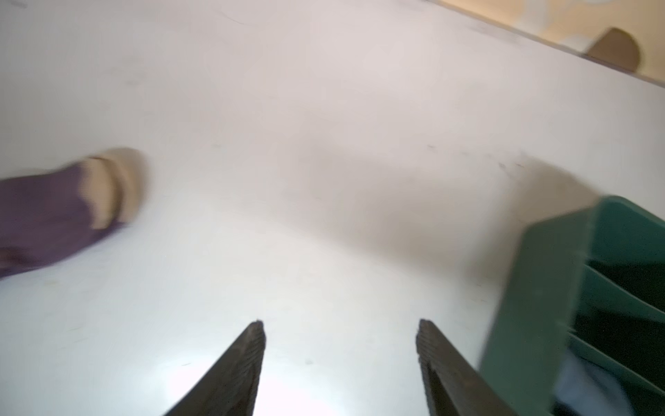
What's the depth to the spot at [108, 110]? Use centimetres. approx. 26.5 cm
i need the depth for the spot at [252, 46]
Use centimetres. approx. 30.4 cm
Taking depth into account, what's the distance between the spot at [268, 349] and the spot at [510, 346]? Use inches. approx. 9.0 in
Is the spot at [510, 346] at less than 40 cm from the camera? yep
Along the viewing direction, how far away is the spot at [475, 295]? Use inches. approx. 10.1 in
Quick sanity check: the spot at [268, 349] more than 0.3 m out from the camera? nope
